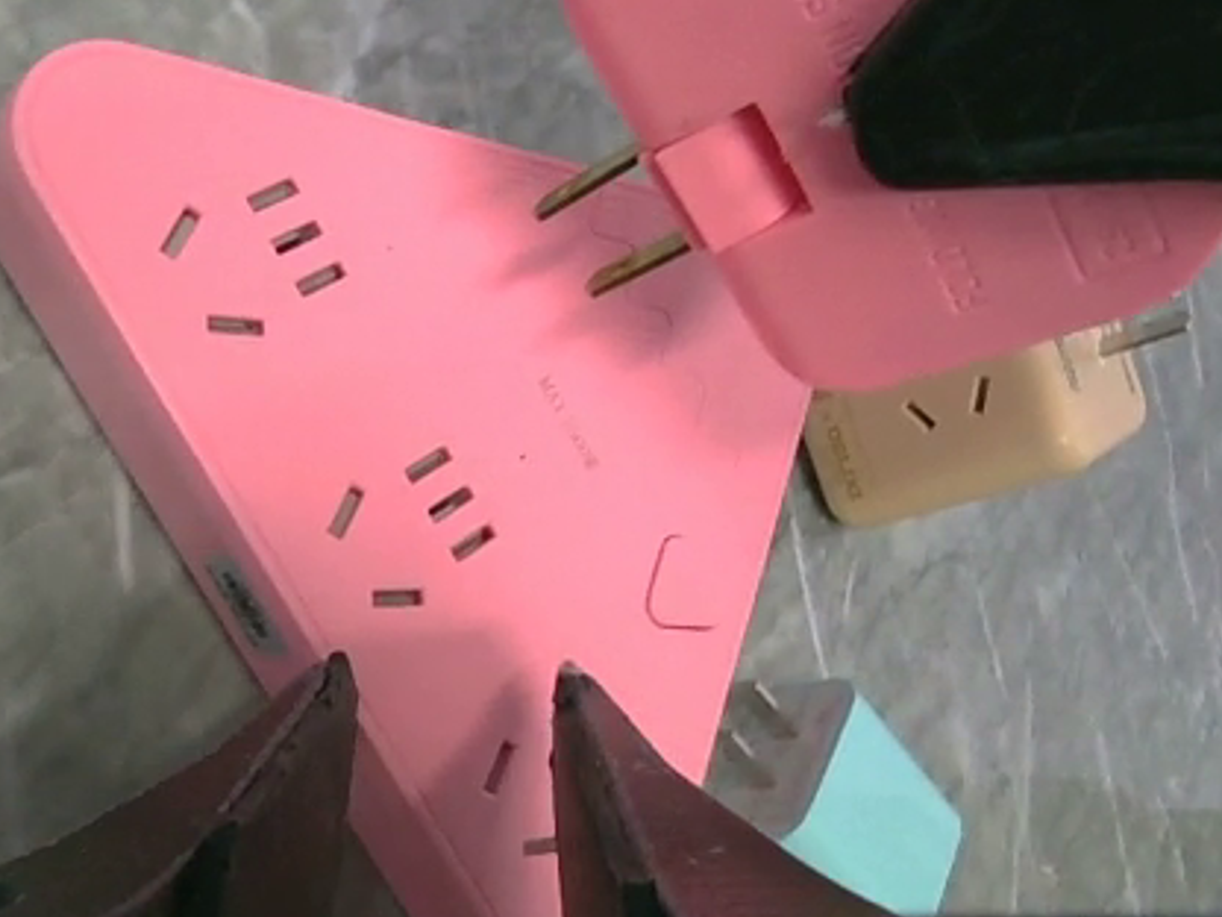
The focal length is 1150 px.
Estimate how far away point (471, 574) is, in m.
0.163
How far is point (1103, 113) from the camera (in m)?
0.103
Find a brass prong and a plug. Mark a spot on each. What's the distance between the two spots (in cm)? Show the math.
Brass prong: pixel (606, 168), depth ≈ 17.0 cm
Plug: pixel (991, 430), depth ≈ 23.6 cm
Difference in the image plane ≈ 9.1 cm
Depth difference = 23.6 - 17.0 = 6.6 cm
Total distance = √(difference in the image plane² + depth difference²) = √(9.1² + 6.6²) = 11.2 cm
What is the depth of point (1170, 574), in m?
0.392
